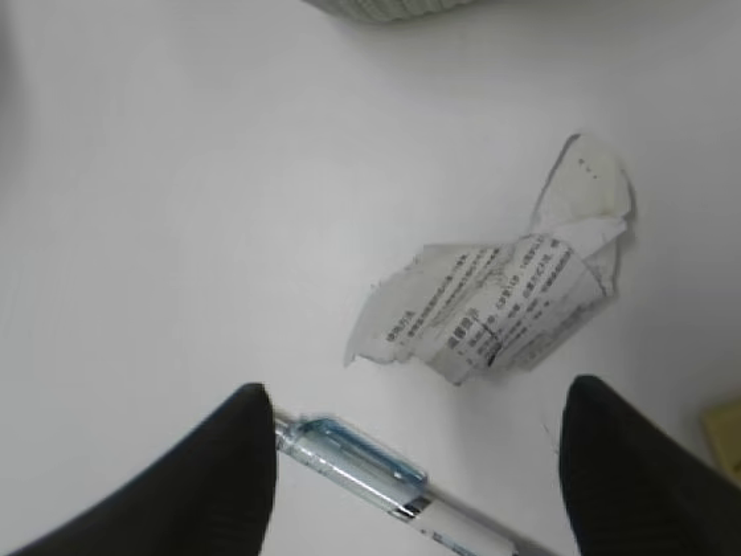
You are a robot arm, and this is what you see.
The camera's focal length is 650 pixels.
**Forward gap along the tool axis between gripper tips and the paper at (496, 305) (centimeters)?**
Roughly 5.3 cm.

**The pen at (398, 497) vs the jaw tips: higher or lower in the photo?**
In the photo, the pen at (398, 497) appears lower than the jaw tips.

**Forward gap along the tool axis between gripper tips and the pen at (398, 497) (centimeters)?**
Roughly 6.0 cm.

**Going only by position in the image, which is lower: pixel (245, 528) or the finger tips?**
In the image, pixel (245, 528) appears lower than the finger tips.

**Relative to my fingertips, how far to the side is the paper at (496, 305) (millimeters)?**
21 mm right, approximately.

